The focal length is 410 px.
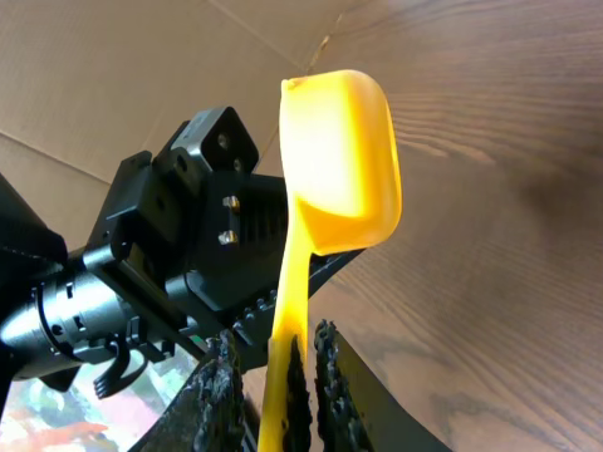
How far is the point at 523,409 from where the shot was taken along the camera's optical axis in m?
0.30

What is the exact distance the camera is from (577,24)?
40.2cm

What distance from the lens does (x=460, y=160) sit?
0.44 metres

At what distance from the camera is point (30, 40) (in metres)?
0.60

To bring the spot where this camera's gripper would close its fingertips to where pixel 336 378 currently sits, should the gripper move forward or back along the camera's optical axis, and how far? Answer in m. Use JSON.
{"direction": "back", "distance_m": 0.020}

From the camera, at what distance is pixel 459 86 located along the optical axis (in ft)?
1.60

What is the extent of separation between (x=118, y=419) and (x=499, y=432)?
2.747ft

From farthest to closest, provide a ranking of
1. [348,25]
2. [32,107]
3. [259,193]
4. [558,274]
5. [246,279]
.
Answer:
1. [348,25]
2. [32,107]
3. [558,274]
4. [259,193]
5. [246,279]

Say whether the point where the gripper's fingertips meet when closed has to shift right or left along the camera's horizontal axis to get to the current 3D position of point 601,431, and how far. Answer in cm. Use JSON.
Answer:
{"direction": "right", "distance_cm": 19.2}

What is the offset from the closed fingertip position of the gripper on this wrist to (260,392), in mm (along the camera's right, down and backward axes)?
(-46, 185, -441)

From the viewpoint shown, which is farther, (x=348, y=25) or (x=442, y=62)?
(x=348, y=25)

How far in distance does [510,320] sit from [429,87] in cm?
31.8

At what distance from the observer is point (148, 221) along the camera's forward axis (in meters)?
0.15

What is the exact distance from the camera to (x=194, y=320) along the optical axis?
0.517 feet

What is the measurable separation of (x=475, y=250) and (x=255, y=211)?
0.28 m

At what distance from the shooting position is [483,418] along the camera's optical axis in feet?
1.05

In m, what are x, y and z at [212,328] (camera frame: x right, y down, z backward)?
(-0.035, 0.041, -0.159)

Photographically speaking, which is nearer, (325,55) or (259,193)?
(259,193)

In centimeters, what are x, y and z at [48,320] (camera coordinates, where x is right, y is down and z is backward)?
(-11.1, 4.2, -16.9)

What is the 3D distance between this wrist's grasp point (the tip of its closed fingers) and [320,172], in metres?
0.06

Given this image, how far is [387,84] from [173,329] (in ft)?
1.75

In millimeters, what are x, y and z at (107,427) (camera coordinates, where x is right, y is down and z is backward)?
(-432, 449, -866)

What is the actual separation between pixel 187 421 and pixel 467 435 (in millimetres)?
323

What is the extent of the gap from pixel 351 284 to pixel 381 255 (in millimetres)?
51

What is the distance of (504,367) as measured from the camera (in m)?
0.32

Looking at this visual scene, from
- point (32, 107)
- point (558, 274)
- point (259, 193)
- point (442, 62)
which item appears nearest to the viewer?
point (259, 193)

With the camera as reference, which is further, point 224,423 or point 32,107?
point 32,107
